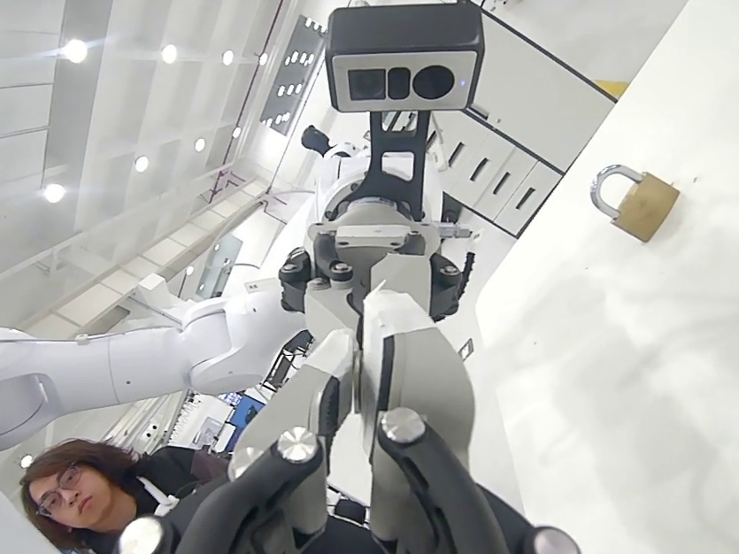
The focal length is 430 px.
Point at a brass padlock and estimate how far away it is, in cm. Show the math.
Position in the image: (649, 201)
Edges: (615, 225), (644, 172)
Apparent span = √((644 − 615)² + (225 − 172)²) = 60 px
True span ≈ 4.3 cm
Depth = focal length × true span / apparent span = 430 × 4.3 / 60 = 30.8 cm
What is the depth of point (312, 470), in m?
0.079
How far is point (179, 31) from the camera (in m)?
4.300
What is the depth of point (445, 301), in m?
0.187
